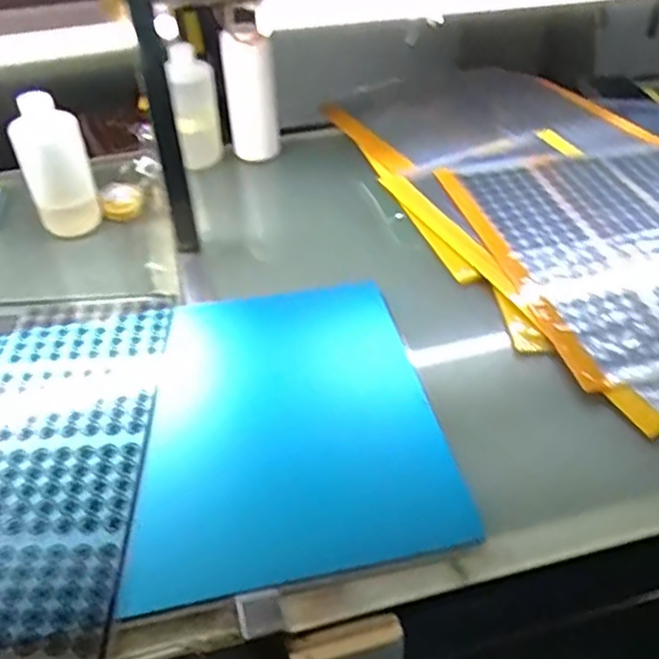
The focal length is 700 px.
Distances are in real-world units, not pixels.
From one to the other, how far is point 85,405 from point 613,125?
87.9cm

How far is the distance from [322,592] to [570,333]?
0.367 m

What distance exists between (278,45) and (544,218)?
0.432 m

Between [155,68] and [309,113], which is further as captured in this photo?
[309,113]

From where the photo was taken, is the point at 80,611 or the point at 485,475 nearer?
the point at 80,611

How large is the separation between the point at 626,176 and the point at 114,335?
2.321 ft

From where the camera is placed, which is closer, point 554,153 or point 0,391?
point 0,391

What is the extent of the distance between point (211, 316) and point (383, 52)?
0.656 meters

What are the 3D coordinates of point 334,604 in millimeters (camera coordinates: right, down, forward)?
(4, 202, 513)

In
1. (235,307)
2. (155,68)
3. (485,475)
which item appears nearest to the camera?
(485,475)

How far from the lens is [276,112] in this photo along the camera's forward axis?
1.040 meters

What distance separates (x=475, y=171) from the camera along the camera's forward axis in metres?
0.972

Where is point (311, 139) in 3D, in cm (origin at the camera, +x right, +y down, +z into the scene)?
(-2.9, -30.3, 111.6)

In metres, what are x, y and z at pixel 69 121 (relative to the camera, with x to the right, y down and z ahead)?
(-0.301, -0.242, 0.810)

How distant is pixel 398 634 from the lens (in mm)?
536

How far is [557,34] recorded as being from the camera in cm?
196.2

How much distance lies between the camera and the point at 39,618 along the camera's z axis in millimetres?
503

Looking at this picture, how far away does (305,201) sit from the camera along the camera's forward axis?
1146 millimetres

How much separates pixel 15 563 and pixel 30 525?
1.39 inches

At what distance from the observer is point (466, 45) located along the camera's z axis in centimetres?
186.9

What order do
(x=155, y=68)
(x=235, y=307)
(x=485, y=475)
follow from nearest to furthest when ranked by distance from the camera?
(x=485, y=475)
(x=155, y=68)
(x=235, y=307)

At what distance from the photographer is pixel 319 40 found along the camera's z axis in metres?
1.048

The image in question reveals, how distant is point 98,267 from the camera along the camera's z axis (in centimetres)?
96.4
